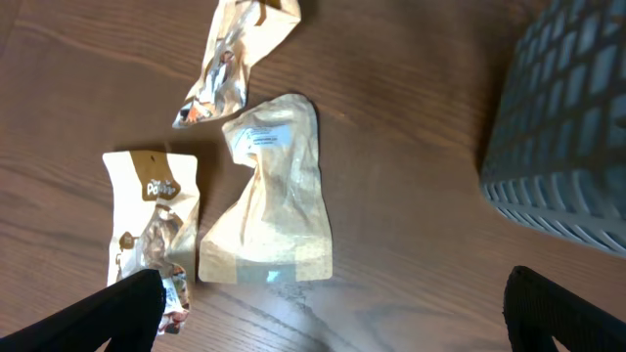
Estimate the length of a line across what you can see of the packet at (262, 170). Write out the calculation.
Actual span ≈ 20.8 cm
Endpoints: (261, 104), (265, 281)
Apparent span = √((265 − 261)² + (281 − 104)²) = 177 px
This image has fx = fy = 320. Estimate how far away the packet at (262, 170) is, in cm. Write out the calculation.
Depth = focal length × actual span ÷ apparent span = 320 × 20.8 ÷ 177 = 37.6 cm
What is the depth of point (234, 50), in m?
0.370
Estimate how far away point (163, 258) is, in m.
0.372
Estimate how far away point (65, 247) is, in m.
0.417
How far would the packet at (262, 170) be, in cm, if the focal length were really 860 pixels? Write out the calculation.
Depth = focal length × actual span ÷ apparent span = 860 × 20.8 ÷ 177 = 101.1 cm
